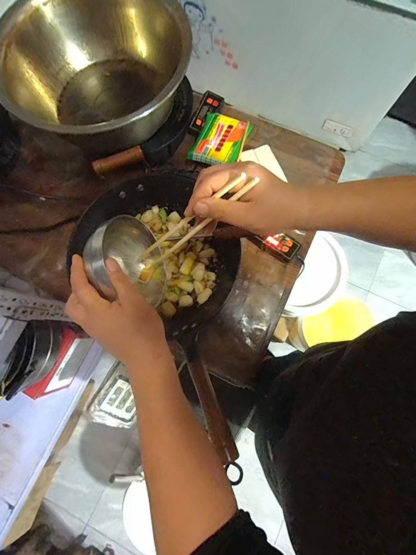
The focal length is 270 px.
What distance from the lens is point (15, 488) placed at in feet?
3.12

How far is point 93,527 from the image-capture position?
122.4 centimetres

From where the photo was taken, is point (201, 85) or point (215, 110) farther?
point (201, 85)

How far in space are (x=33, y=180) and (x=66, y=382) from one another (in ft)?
2.26

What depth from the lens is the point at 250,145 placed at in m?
0.76

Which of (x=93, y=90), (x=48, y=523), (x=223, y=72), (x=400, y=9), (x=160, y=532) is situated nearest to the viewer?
(x=160, y=532)

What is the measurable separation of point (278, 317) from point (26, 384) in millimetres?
798

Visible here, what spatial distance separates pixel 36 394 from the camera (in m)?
0.86

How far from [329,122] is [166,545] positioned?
1764 mm

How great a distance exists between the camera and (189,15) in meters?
1.26

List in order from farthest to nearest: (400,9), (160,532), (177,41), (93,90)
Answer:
(400,9) > (93,90) > (177,41) > (160,532)

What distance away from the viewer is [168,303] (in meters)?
0.55

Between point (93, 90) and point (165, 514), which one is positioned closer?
point (165, 514)

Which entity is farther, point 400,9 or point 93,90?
point 400,9

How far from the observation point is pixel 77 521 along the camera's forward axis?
4.032ft

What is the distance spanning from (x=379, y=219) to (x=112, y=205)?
48.4cm

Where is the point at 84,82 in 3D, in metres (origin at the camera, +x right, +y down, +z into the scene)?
(-0.316, -0.496, 0.678)

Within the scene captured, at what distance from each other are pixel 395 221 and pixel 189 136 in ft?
1.95

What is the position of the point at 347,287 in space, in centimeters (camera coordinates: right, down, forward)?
(76.7, 5.6, 146.0)

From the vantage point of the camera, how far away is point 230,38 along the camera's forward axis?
1.34m

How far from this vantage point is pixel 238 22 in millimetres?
1264

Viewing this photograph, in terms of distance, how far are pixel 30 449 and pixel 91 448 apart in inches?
13.86

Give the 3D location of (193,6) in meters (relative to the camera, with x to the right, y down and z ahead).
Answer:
(-0.066, -1.250, 1.229)
